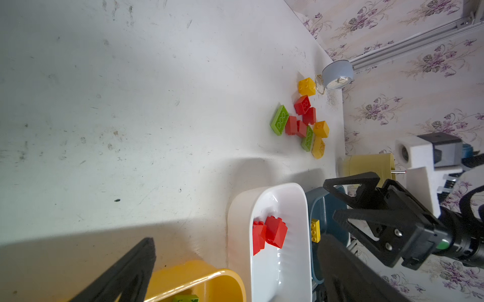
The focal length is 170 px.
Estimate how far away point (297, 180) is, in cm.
43.9
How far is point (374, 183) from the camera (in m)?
0.277
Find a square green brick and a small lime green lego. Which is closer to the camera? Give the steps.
Square green brick: at (306, 144), depth ≈ 46.8 cm
Small lime green lego: at (279, 121), depth ≈ 38.4 cm
Comparison: 38.4 < 46.8
Answer: small lime green lego
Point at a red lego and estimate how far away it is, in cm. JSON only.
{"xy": [276, 233], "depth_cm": 31.0}
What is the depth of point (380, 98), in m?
0.734
